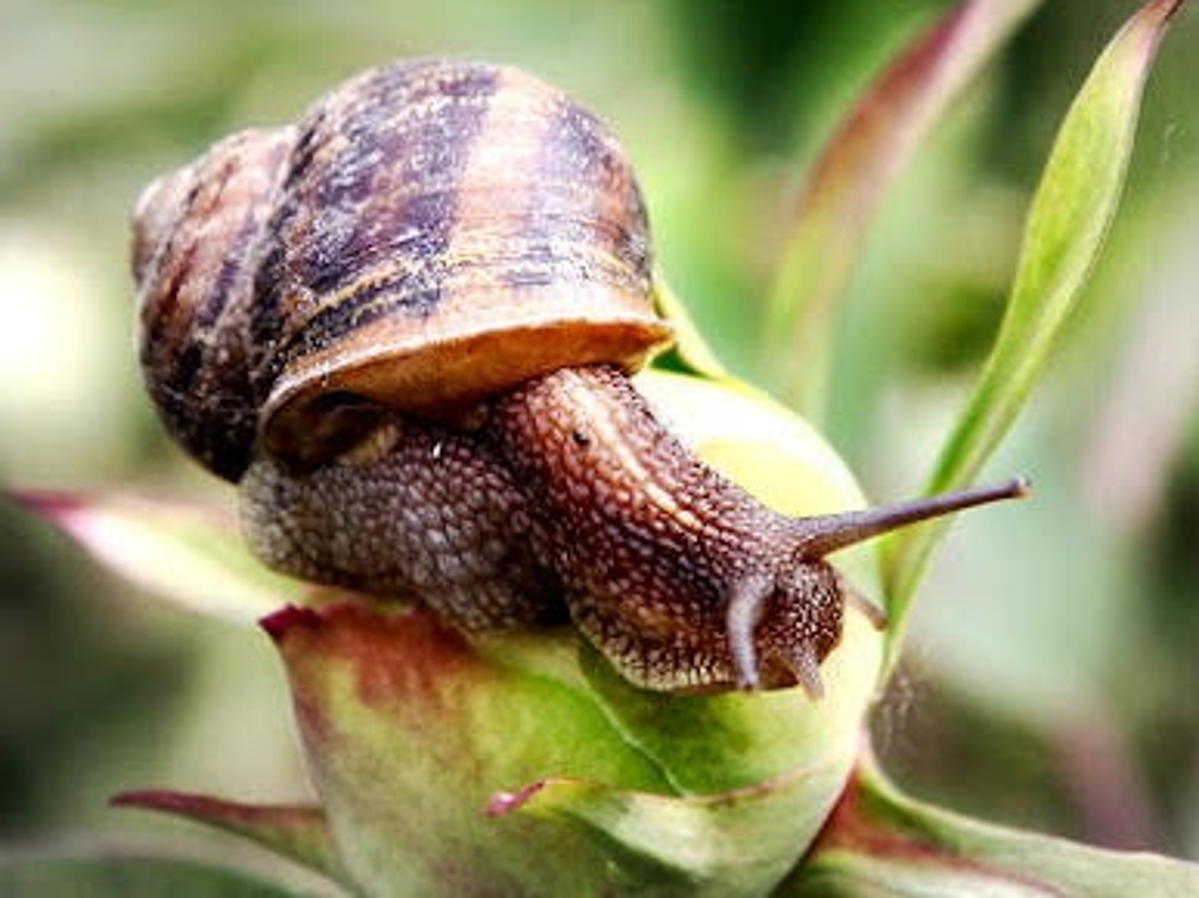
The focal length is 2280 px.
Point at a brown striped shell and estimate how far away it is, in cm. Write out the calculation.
Location: (388, 258)
Opposite edges: (140, 332), (636, 190)
Size in pixels = sqrt((636 - 140)^2 + (332 - 190)^2) = 516 px
True size: about 3.0 cm
Depth = focal length * true size / size in pixels = 2280 * 3.0 / 516 = 13.3 cm
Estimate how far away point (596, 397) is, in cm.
13.3
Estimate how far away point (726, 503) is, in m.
0.128
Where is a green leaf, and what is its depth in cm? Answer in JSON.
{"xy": [1048, 267], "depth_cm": 12.2}
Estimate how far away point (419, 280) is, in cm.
13.1
